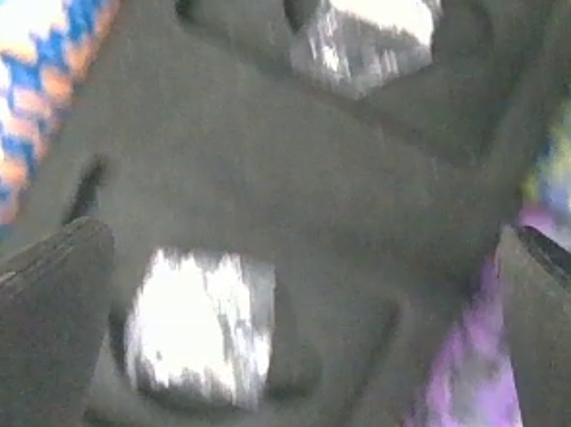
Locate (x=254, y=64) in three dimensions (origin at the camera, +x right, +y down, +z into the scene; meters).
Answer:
(-0.008, -0.039, 0.217)

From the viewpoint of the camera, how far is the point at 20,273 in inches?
4.62

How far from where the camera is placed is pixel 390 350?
225 mm

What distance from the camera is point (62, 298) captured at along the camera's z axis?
5.03 inches

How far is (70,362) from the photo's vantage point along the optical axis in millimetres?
132

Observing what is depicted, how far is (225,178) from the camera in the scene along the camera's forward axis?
0.724 feet

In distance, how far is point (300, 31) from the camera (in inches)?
9.01

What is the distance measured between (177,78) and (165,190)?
32 millimetres

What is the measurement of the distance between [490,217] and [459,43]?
50mm

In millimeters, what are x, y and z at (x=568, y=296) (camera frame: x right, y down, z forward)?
(36, 10, 105)

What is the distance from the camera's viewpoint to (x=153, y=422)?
0.781ft

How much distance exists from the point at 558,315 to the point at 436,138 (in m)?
0.122

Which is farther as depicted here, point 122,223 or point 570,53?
point 122,223

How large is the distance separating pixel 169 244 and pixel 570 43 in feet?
0.398

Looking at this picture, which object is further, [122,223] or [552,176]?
[122,223]

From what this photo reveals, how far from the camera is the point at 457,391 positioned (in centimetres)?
21.5

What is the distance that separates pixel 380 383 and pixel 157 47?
0.106 m

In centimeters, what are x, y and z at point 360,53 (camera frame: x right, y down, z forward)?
(2.1, -4.4, 22.7)

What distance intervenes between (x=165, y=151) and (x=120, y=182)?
0.019 metres

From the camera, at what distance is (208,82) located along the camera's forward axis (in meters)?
0.217

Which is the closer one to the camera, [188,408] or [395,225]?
[395,225]
